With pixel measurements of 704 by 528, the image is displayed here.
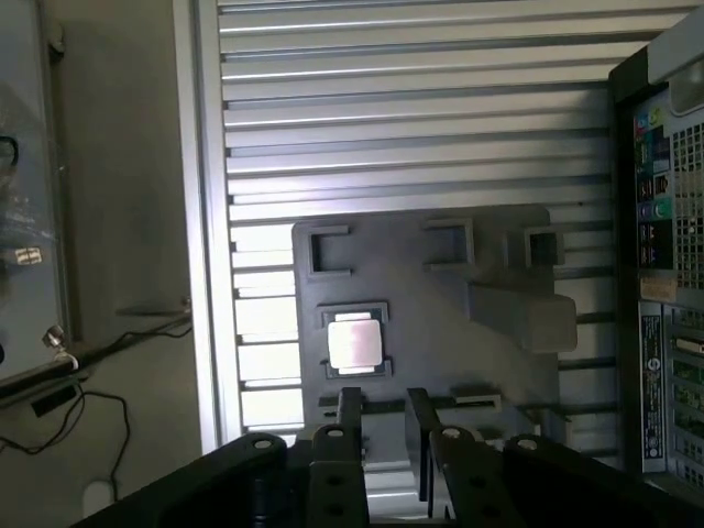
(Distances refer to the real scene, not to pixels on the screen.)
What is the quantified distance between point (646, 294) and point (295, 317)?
0.921ft

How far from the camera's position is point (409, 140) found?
14.19 inches

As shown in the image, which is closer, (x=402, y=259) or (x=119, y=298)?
(x=402, y=259)

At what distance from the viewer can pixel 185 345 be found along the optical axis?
1192 millimetres

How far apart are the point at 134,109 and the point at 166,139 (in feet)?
0.396

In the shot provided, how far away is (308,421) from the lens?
357 millimetres

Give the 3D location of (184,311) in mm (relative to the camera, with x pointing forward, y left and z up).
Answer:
(1169, 452, -116)

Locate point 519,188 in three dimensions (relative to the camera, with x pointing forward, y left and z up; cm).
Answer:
(36.2, -14.1, 6.8)

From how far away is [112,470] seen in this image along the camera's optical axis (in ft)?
3.942

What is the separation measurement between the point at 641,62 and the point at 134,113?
1202mm

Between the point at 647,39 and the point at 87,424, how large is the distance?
4.728 ft

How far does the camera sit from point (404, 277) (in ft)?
1.170

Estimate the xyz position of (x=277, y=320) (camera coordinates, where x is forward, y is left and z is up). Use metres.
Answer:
(0.363, 0.062, -0.043)

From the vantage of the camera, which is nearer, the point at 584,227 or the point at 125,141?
the point at 584,227

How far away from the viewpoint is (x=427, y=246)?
35.6 cm

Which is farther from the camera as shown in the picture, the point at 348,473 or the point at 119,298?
the point at 119,298

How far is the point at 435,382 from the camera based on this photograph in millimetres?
359

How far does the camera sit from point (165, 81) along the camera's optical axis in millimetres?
1164

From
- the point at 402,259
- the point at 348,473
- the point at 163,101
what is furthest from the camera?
the point at 163,101

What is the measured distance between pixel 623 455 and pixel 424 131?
32.3cm

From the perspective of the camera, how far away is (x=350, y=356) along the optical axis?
0.342 meters

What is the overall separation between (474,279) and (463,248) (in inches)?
1.66

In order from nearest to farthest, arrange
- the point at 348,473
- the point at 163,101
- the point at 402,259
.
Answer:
1. the point at 348,473
2. the point at 402,259
3. the point at 163,101
